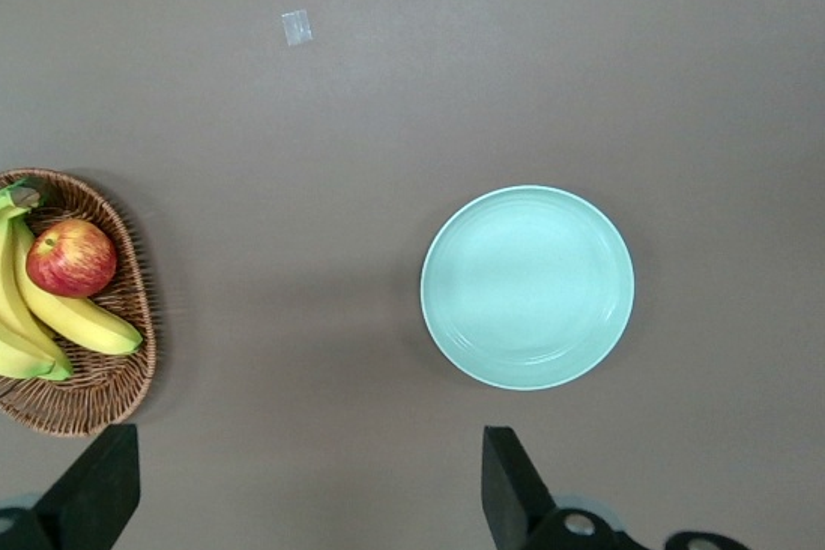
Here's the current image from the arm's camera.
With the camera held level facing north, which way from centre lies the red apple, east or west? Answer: west
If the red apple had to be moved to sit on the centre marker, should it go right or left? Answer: right
